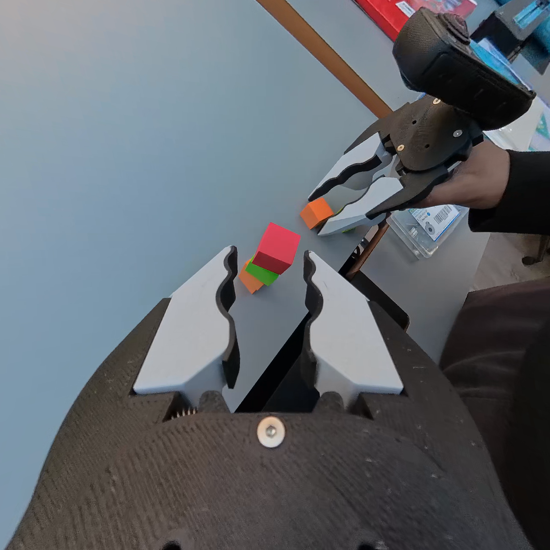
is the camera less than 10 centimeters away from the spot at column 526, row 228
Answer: No
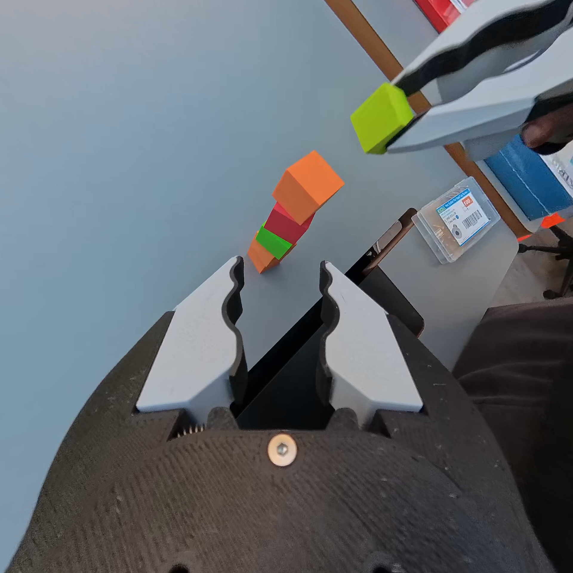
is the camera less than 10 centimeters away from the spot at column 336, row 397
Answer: Yes
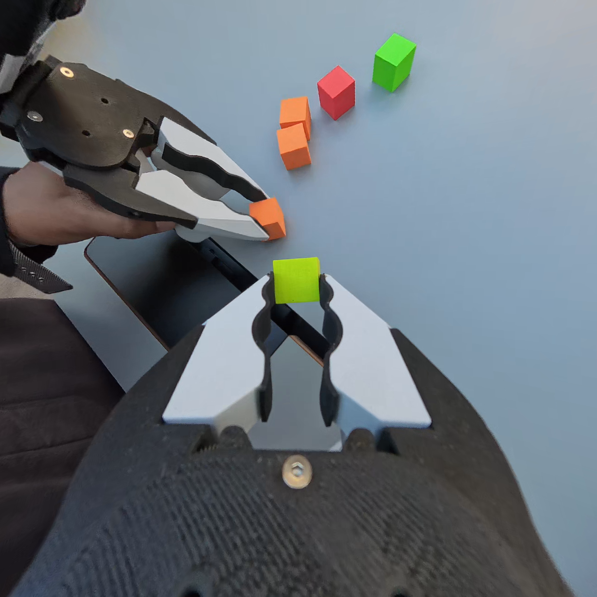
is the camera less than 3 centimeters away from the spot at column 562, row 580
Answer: No
